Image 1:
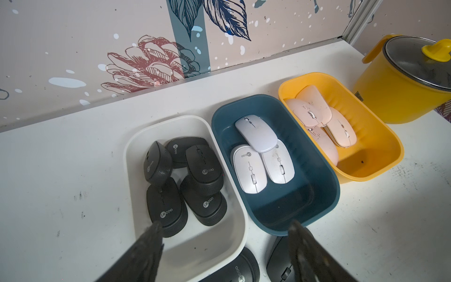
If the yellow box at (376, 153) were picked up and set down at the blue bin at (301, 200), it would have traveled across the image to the left.
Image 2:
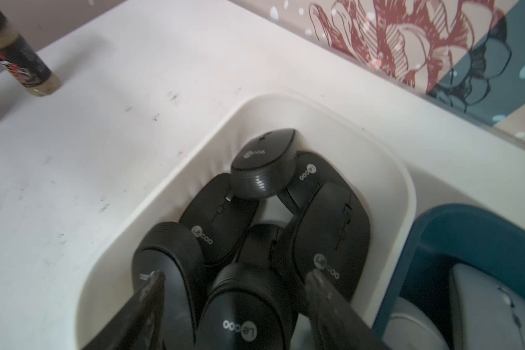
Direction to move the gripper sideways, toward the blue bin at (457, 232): right.
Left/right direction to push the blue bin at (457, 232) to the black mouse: left.
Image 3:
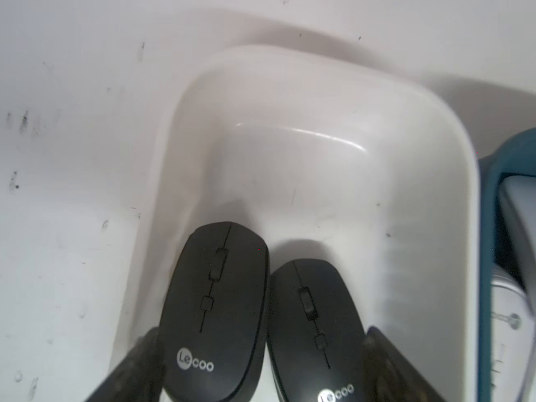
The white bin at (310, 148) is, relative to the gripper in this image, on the right.
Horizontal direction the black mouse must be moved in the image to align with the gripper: left.
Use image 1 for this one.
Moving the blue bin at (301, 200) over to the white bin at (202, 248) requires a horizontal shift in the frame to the left.
